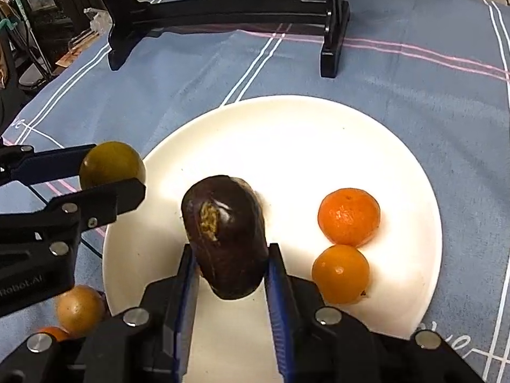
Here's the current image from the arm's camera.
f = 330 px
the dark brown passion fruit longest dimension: 0.042 m.
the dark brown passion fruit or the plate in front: The dark brown passion fruit.
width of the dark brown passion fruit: 0.024 m.
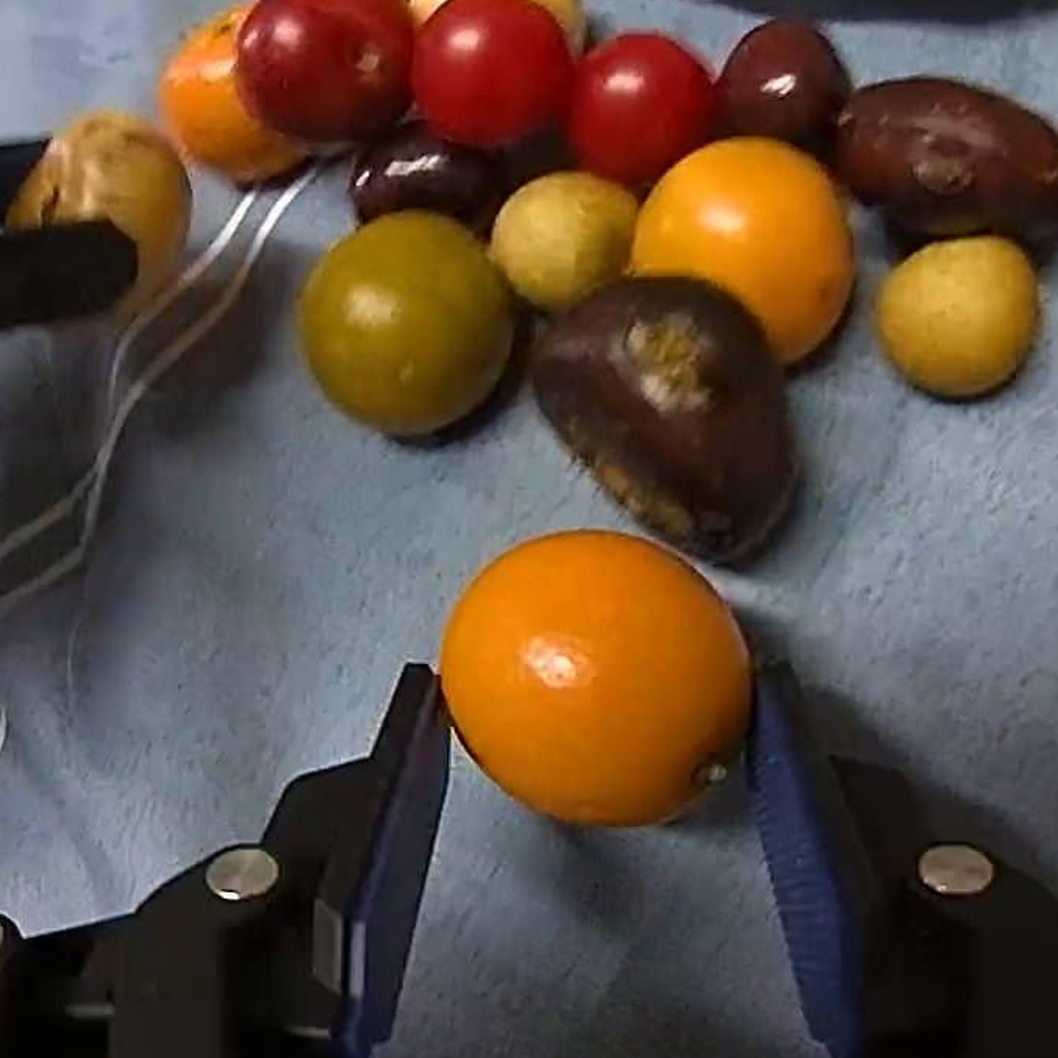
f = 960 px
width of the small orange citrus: 0.038 m.
